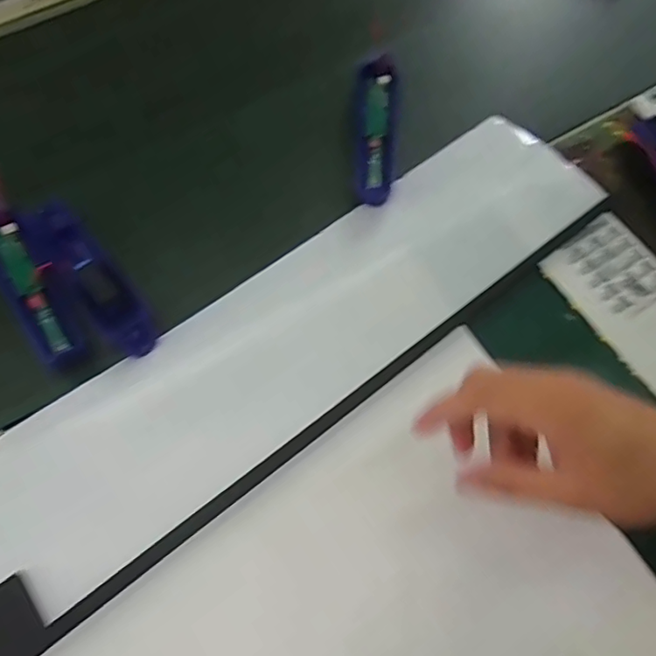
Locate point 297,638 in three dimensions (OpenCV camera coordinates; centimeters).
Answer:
(-2.1, 21.8, 38.4)

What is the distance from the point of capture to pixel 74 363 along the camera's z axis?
16.49 inches

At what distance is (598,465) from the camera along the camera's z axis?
10.68 inches

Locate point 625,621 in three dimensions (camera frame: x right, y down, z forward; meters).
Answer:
(0.189, 0.187, 0.349)

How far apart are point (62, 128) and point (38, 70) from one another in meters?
0.052

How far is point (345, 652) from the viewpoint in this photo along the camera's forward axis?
15.12 inches

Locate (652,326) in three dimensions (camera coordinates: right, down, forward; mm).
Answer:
(246, -1, 416)

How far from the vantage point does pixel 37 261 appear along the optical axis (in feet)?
1.473

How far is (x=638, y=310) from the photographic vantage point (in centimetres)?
42.3

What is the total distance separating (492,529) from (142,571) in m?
0.248

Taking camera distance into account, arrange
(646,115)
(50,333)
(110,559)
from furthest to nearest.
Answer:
(646,115), (50,333), (110,559)

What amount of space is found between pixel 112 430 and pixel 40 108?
0.317 metres

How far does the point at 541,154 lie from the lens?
0.478m

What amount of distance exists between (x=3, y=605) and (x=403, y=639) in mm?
264

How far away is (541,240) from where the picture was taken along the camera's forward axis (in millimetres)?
433

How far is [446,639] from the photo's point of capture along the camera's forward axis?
0.382m

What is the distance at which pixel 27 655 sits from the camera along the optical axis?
0.335m

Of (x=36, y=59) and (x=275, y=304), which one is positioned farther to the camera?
(x=36, y=59)

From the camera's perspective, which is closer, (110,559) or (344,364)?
(110,559)

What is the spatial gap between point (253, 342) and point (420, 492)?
0.175m

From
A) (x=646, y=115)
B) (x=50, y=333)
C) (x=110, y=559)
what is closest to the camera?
(x=110, y=559)

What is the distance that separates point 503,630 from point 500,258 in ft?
0.882

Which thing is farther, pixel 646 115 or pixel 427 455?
pixel 646 115
